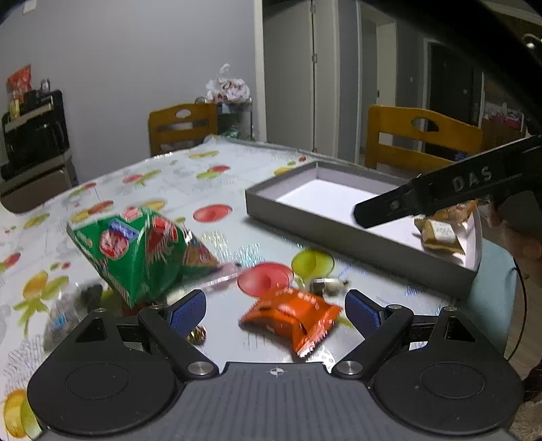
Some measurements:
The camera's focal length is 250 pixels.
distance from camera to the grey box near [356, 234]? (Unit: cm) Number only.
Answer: 25.4
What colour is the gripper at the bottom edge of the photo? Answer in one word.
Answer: Black
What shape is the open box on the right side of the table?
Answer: Rectangular
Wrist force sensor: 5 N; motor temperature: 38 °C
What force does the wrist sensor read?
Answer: 5 N
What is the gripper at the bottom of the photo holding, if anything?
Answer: Nothing
